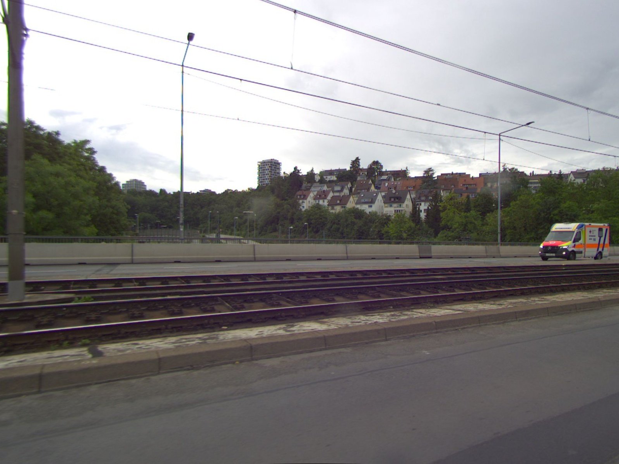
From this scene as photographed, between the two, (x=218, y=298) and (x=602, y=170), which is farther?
(x=602, y=170)

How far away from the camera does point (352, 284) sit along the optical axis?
9660mm

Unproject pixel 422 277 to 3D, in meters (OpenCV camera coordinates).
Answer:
(3.63, 1.42, 12.13)

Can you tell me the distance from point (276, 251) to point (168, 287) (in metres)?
12.0

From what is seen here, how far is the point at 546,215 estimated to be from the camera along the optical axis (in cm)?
6664

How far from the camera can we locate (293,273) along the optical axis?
13018 millimetres

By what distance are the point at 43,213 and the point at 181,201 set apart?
23.5ft

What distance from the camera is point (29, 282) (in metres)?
9.53

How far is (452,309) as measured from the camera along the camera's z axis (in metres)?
7.43

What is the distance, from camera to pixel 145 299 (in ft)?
23.9

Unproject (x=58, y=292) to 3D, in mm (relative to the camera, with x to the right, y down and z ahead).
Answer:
(-5570, 1292, 8597)

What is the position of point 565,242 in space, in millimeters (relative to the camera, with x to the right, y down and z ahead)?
(17904, 702, 26244)

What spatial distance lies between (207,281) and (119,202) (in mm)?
28456

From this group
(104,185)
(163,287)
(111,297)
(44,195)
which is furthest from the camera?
(104,185)

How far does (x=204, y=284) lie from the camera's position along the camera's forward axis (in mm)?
10176

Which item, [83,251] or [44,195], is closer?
[83,251]

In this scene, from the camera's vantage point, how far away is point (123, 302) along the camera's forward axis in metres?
7.04

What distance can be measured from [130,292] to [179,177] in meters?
14.8

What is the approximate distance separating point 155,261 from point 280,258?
6.57m

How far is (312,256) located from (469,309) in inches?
611

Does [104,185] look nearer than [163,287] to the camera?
No

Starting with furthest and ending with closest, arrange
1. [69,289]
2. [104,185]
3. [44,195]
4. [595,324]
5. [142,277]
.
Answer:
[104,185] → [44,195] → [142,277] → [69,289] → [595,324]

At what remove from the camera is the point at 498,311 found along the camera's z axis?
21.7 feet
